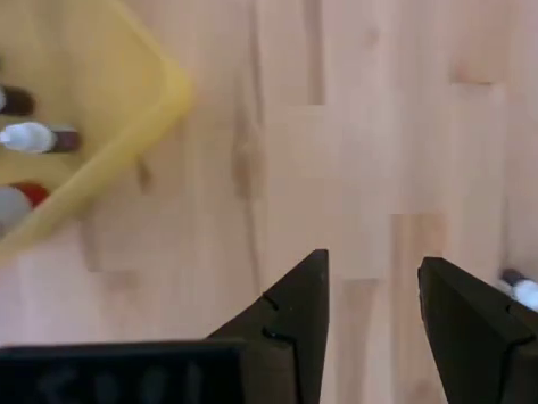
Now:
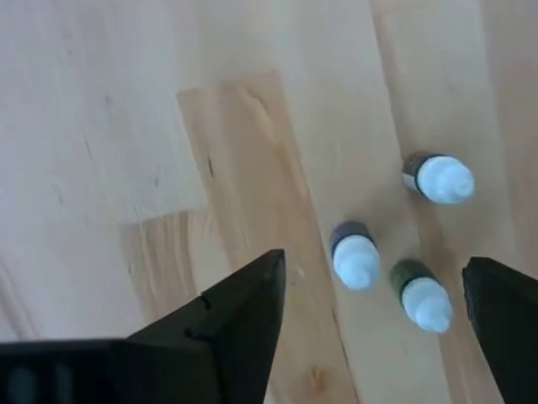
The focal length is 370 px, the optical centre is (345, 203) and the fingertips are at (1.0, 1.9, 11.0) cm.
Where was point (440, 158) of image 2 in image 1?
[530, 283]
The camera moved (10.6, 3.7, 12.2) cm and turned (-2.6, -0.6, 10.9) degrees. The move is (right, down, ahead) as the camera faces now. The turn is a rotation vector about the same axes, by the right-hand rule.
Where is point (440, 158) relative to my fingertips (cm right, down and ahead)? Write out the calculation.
Same point in image 1: (530, 283)
Lens distortion: small
Corrected for the turn = (530, 283) rotated by (2.6, 0.6, -10.9) degrees = (544, 229)
Disparity in x = 544 - 440 = 104 px
Pixels from centre = 544 - 345 = 199 px
Depth = (focal length · move right - pixels from centre · move ahead) / disparity = (370 · 10.6 - 199 · 12.2) / 104 = (3922 - 2427.8) / 104 = 1494.2 / 104 = 14.4 cm
Right of the camera = (x - centre x) · depth / focal length = (440 - 345) · 14.4 / 370 = 3.7 cm
Down from the camera = (y - centre y) · depth / focal length = (158 - 203) · 14.4 / 370 = -1.8 cm
From the fingertips = (right, down, depth) - fingertips = (3.7, -1.8, 14.4) - (1.0, 1.9, 11.0) = (2.7, -3.7, 3.4) cm
Would the fingertips close on that exact spot? no
